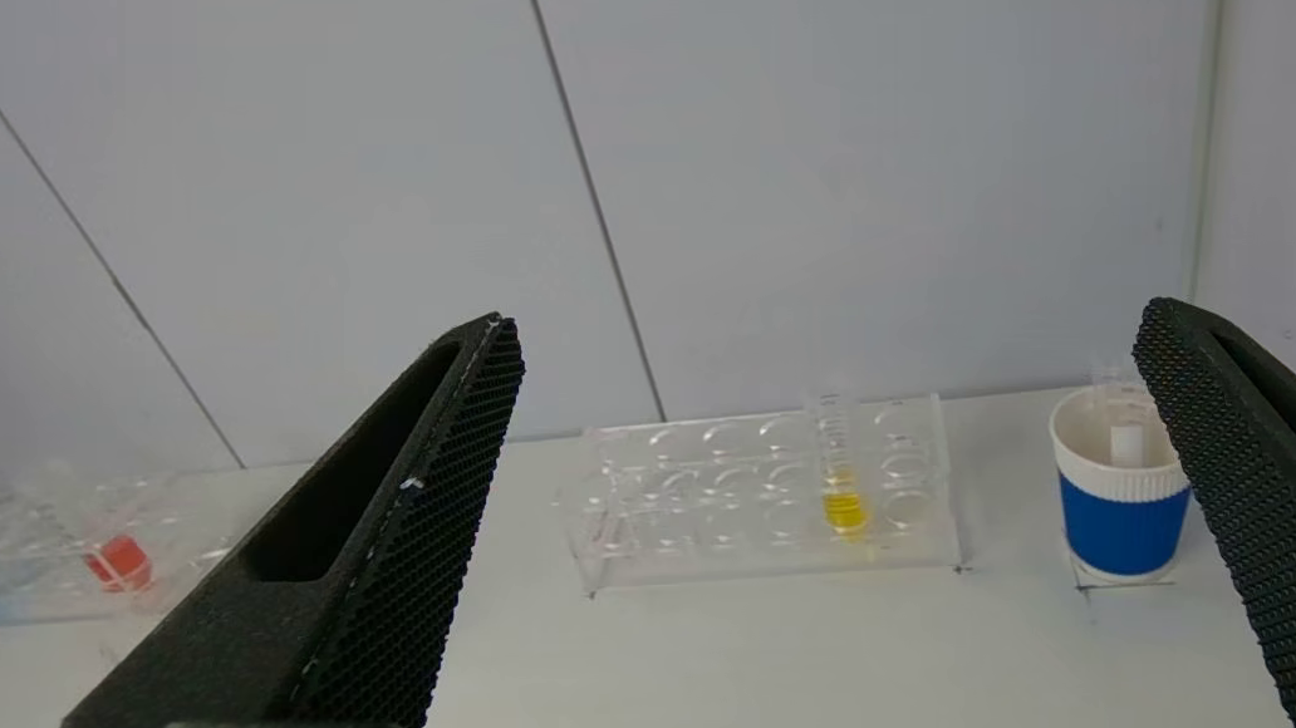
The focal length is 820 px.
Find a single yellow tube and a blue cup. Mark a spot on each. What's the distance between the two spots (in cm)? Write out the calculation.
Single yellow tube: pixel (844, 468), depth ≈ 49.3 cm
Blue cup: pixel (1122, 493), depth ≈ 40.9 cm
Difference in the image plane ≈ 13.1 cm
Depth difference = 49.3 − 40.9 = 8.4 cm
Total distance = √(difference in the image plane² + depth difference²) = √(13.1² + 8.4²) = 15.6 cm
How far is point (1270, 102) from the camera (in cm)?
44.3
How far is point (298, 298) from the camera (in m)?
0.63
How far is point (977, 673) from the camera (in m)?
0.42
